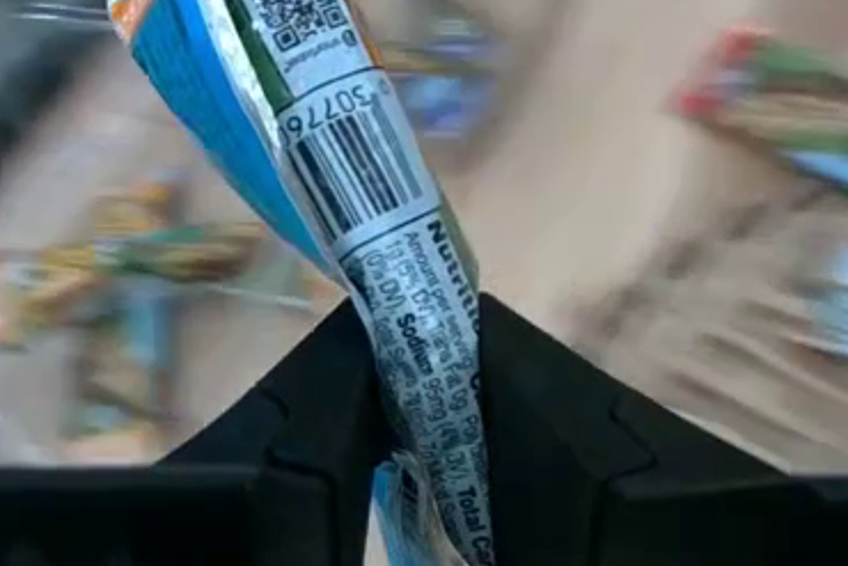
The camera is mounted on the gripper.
Edge to edge, how wide is the barcode at (358, 175)?
Around 0.5 inches.
